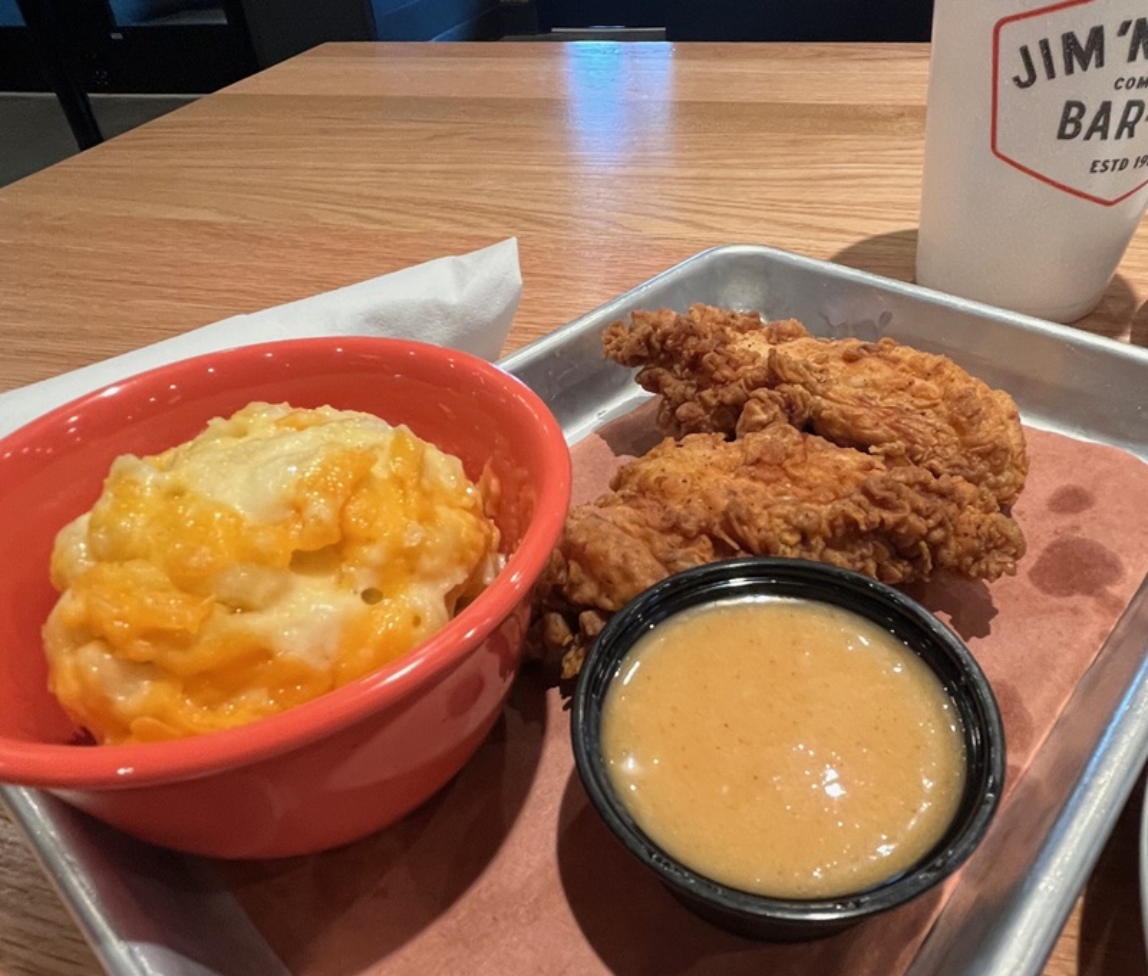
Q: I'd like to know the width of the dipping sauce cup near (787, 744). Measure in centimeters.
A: 7.4 centimeters
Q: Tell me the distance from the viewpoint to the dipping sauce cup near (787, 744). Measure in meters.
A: 0.247 meters
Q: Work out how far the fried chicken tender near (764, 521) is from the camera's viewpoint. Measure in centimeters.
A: 28.9 centimeters
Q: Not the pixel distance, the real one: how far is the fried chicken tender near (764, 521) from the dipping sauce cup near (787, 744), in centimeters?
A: 5.6 centimeters
